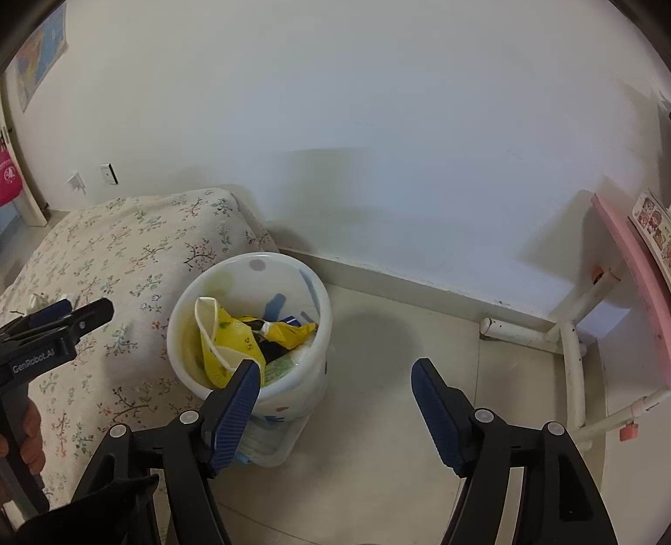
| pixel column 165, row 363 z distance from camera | 9.6 inches. |
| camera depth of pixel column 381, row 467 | 15.4 inches. |
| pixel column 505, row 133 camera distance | 11.9 inches. |
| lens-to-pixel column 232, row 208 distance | 15.9 inches. |
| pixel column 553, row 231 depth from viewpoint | 14.5 inches. |
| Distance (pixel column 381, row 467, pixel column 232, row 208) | 20.7 inches. |
